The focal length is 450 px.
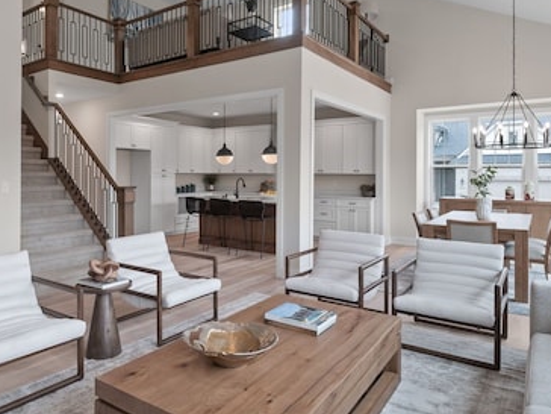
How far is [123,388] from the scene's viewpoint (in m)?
1.81

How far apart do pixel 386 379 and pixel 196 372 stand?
4.17ft

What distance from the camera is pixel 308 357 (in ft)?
7.25

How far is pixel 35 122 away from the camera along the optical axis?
6726 mm

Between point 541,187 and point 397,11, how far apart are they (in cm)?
380

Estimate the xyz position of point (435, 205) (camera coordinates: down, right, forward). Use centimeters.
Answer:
(-6, 282, 834)

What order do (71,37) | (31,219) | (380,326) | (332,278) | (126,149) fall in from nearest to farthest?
(380,326) → (332,278) → (31,219) → (71,37) → (126,149)

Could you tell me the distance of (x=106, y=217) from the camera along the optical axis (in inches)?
236

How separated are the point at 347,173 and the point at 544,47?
12.1ft

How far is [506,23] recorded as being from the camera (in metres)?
7.16

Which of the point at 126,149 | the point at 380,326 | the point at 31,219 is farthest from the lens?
the point at 126,149

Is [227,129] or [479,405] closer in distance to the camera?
[479,405]

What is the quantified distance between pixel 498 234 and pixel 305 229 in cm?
206

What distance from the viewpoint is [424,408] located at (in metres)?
2.63

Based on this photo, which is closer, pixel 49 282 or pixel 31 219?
pixel 49 282

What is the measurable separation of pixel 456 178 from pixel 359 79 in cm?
271

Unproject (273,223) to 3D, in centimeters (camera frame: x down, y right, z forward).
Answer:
(24, -7, 725)

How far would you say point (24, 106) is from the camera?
6868mm

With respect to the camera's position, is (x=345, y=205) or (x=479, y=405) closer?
(x=479, y=405)

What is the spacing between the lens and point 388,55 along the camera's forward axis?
8182 mm

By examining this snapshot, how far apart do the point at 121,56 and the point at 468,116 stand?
606 centimetres

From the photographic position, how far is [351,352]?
229 centimetres

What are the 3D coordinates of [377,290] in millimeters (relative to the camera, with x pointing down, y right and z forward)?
(882, 1084, 5058)
